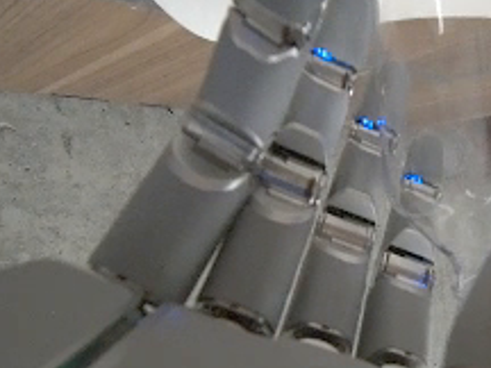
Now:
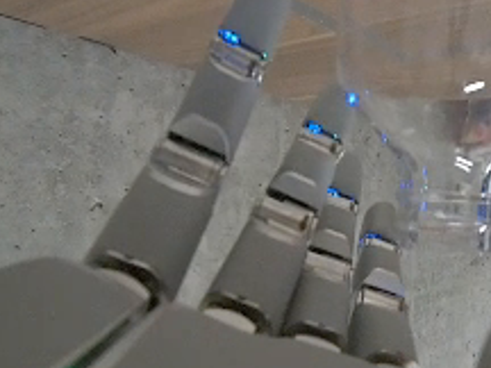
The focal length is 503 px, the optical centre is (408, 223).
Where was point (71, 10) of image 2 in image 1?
[132, 84]
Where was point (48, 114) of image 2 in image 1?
[120, 180]
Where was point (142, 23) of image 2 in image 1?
[196, 86]
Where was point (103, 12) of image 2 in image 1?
[161, 82]
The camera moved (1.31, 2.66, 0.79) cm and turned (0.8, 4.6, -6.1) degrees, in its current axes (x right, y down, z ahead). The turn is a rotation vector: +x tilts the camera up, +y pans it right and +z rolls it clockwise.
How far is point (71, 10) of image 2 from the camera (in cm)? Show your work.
In image 1: (132, 84)
Lens distortion: small, but non-square pixels can throw off triangulation
Depth ≈ 38.1 cm
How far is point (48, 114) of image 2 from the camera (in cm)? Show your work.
In image 1: (120, 180)
Lens distortion: small, but non-square pixels can throw off triangulation
Depth ≈ 43.0 cm
